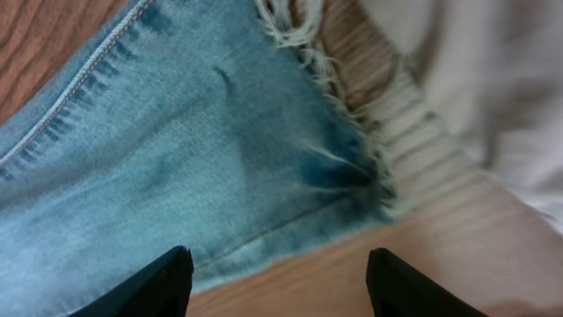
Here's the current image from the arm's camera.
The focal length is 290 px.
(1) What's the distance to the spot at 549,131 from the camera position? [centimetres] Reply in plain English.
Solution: The camera is separated from the spot at 549,131 by 8.5 centimetres.
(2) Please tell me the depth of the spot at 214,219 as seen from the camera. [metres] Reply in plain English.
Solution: From where the picture was taken, the spot at 214,219 is about 0.168 metres away.
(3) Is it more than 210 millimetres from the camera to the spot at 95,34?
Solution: no
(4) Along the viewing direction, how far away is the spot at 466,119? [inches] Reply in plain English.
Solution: The distance between the lens and the spot at 466,119 is 3.9 inches.
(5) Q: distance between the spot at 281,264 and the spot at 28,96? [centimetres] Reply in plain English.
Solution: The estimated distance from the spot at 28,96 to the spot at 281,264 is 16.3 centimetres.
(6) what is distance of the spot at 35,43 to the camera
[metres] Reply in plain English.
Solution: The spot at 35,43 is at a depth of 0.115 metres.
